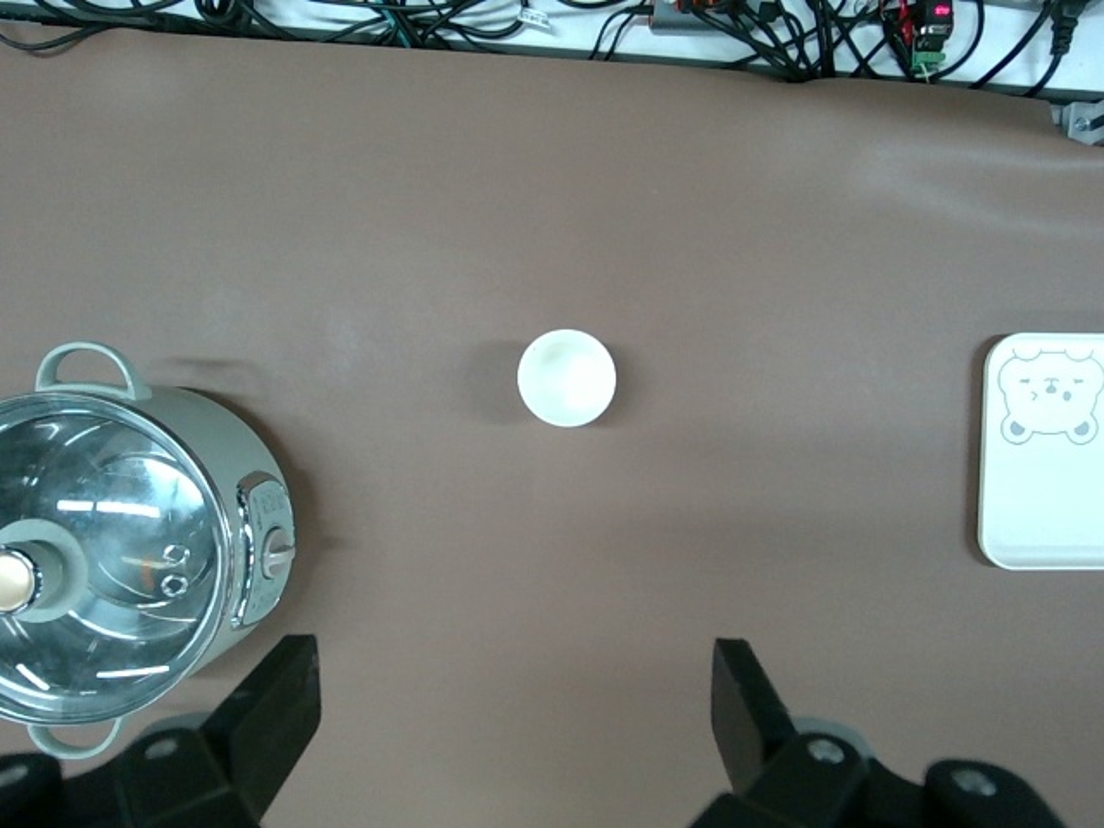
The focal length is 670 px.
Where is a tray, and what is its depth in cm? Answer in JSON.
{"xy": [1042, 518], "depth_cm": 62.3}
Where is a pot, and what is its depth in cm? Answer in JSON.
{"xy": [123, 552], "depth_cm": 53.3}
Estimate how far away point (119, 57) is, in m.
0.587
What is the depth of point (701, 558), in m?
0.618
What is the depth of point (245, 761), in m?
0.117
